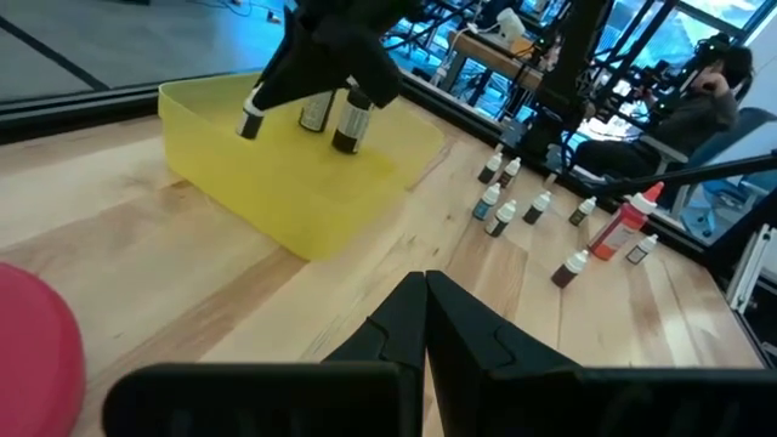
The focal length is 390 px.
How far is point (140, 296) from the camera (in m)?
0.237
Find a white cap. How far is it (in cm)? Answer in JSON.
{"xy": [576, 261], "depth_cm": 42.1}
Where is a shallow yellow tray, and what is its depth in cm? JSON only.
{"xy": [308, 192], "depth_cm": 28.5}
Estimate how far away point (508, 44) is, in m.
1.934
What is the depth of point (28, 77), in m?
1.753
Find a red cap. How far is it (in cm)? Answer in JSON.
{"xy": [651, 194], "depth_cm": 49.8}
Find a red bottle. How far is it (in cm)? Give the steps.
Location: (629, 219)
Edge pixels: (593, 254), (664, 184)
Apparent size = √((664 − 593)² + (254 − 184)²) = 100 px
Actual size ≈ 12.3 cm
Depth = focal length × actual size ÷ apparent size = 390 × 12.3 ÷ 100 = 48.0 cm
